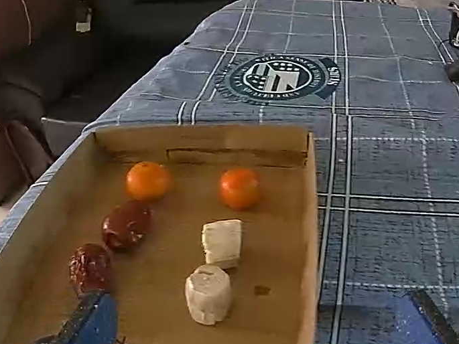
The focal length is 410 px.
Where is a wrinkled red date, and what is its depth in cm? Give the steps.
Position in the image: (127, 223)
Edge pixels: (112, 210), (141, 239)
Span in the image = sqrt((141 - 112)**2 + (239 - 210)**2) = 41 px
Actual span ~ 2.9 cm
Depth = focal length * actual span / span in the image = 410 * 2.9 / 41 = 29.0 cm
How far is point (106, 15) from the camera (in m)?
1.535
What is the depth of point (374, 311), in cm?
24.8
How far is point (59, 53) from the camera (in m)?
1.348
